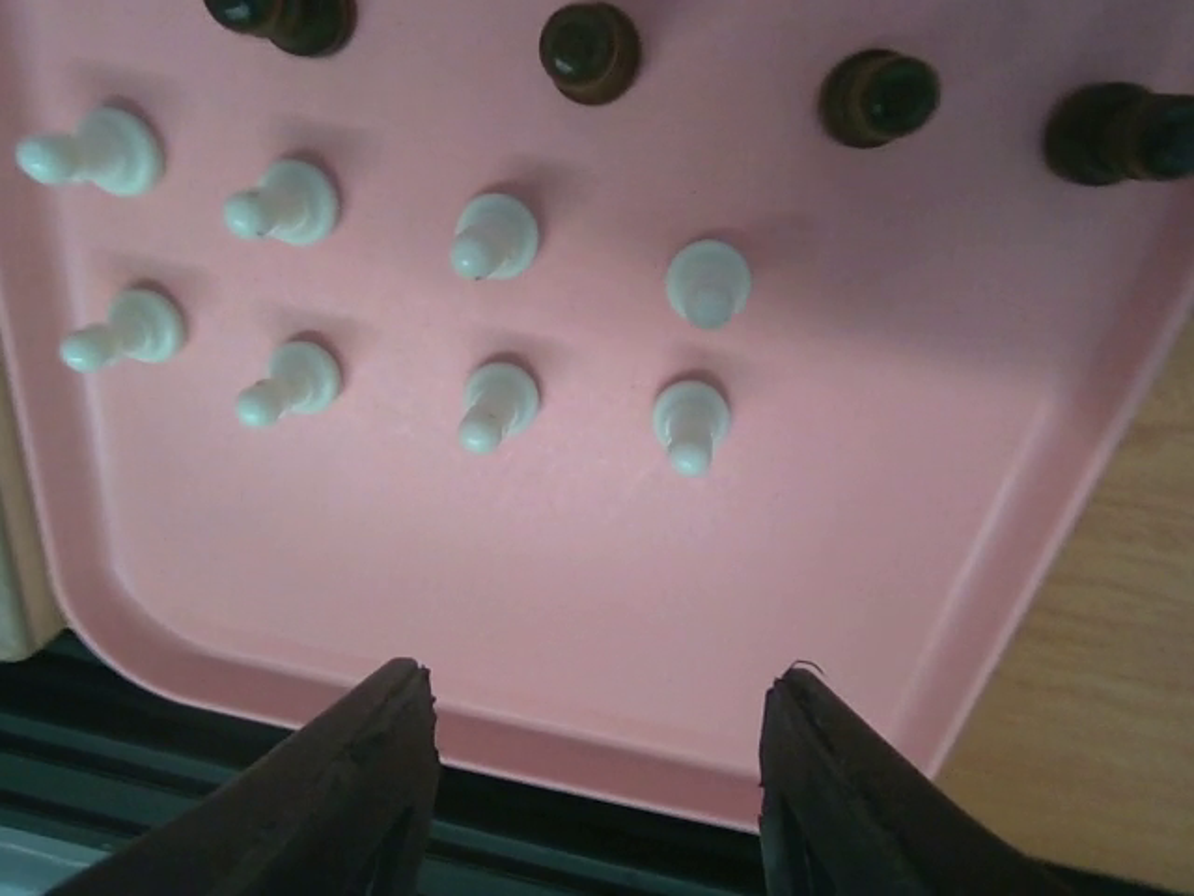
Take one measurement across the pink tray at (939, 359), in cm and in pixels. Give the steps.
Actual size ~ 22.5 cm
Opposite edges: (19, 413), (1129, 413)
Apparent size = 1129 - 19 = 1110 px
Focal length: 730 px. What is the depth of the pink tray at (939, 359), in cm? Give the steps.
Depth = focal length * actual size / apparent size = 730 * 22.5 / 1110 = 14.8 cm
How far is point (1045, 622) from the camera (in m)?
0.17
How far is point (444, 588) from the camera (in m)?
0.18
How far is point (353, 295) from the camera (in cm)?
15.0
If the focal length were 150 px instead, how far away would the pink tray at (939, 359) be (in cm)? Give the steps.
Depth = focal length * actual size / apparent size = 150 * 22.5 / 1110 = 3.0 cm
